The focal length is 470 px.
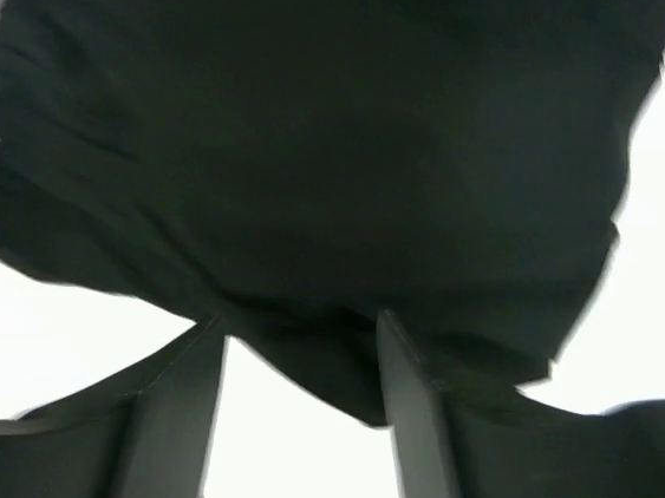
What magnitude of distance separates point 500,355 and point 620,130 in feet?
0.409

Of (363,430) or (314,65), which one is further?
(363,430)

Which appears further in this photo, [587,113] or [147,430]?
[587,113]

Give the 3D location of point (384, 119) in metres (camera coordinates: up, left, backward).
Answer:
(0.066, -0.026, -0.241)

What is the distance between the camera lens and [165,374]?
0.303ft

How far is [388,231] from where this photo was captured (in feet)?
0.823

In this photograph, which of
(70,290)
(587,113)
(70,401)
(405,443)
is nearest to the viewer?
(70,401)

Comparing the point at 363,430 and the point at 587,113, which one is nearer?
the point at 587,113

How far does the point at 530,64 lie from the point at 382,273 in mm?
122

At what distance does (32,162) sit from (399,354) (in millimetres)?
341

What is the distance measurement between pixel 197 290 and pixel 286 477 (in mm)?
156

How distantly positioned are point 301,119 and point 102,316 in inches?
10.00

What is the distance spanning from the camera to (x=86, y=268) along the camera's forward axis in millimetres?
343

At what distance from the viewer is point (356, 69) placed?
24.2 centimetres

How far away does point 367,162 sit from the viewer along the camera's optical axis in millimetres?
248

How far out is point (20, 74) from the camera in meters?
0.336

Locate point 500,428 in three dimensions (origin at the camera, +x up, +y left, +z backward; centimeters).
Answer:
(-2.2, -2.0, -5.6)

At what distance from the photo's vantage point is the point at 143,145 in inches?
12.19

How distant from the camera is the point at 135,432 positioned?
7.6cm

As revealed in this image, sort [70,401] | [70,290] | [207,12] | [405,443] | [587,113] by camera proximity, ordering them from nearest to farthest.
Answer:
[70,401], [405,443], [587,113], [207,12], [70,290]

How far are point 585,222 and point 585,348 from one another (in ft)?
0.229

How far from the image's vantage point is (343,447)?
0.318 metres

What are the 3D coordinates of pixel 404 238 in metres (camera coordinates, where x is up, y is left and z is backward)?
(0.005, -0.038, -0.248)
